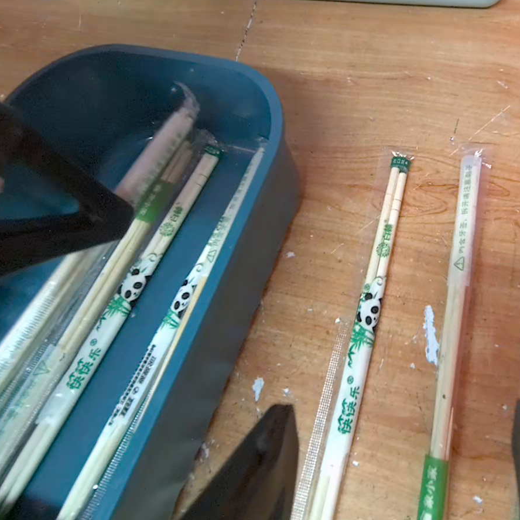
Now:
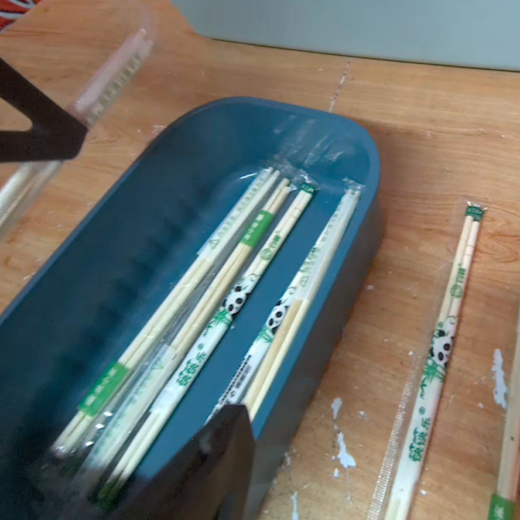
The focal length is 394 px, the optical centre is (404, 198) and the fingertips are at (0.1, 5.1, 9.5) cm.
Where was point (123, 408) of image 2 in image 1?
[1, 424]
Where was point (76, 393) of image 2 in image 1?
out of view
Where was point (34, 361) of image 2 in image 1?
out of view
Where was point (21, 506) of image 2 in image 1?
out of view
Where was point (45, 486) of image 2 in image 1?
out of view
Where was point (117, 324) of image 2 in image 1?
out of view
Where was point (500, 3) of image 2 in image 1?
out of view
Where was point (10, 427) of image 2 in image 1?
out of view
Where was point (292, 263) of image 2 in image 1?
[199, 237]
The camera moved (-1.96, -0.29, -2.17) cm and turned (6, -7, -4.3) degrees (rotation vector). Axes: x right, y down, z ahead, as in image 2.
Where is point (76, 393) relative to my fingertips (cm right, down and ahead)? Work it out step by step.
Same point in image 1: out of view, so can't triangulate
Estimated depth ≈ 24.0 cm
Right of the camera ≈ -20.0 cm
Down from the camera ≈ 11.2 cm
Offset = (right, down, depth) - fingertips = (-20.0, 11.2, 24.0) - (0.1, 5.1, 9.5) = (-20.1, 6.1, 14.5) cm
Between the fingers? no
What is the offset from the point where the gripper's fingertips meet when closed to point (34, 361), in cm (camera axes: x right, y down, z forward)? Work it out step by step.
Same point in image 1: out of view, so can't triangulate
Estimated depth ≈ 22.2 cm
Right of the camera ≈ -20.9 cm
Down from the camera ≈ 8.6 cm
Offset = (right, down, depth) - fingertips = (-20.9, 8.6, 22.2) - (0.1, 5.1, 9.5) = (-21.0, 3.5, 12.7) cm
Between the fingers? no
